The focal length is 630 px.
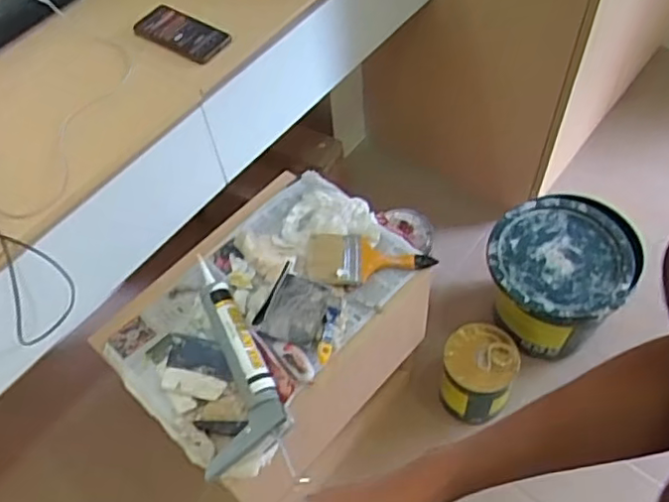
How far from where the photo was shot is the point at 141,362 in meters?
1.043

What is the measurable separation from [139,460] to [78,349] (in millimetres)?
312

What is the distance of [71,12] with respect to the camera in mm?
1093

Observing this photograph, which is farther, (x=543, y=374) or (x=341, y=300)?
(x=543, y=374)

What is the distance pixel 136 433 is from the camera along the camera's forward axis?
149.9cm

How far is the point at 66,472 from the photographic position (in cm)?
146.0

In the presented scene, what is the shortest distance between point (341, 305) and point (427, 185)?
31.24 inches

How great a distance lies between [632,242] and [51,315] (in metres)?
1.077

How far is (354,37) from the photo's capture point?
1.187m

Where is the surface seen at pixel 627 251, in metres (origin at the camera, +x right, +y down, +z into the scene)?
(0.588, 0.001, 1.269)

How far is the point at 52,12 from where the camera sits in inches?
43.21

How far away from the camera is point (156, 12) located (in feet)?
3.460

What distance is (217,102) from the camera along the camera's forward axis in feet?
3.351

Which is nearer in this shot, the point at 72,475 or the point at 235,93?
the point at 235,93

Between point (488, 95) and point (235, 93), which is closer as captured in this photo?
point (235, 93)

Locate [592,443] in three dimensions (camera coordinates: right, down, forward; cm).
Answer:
(19.6, 14.7, 48.2)

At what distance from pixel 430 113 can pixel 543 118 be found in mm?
377

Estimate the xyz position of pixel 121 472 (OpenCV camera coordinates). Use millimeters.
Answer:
(-503, 524, 1496)

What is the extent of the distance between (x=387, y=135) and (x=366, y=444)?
2.426 feet

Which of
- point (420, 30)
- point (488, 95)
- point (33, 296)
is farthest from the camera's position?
point (488, 95)

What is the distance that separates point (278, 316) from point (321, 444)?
0.514 m

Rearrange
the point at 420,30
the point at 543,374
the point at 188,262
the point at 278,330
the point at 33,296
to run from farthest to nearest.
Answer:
the point at 543,374 > the point at 420,30 > the point at 188,262 > the point at 278,330 > the point at 33,296

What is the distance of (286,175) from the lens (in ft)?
3.889
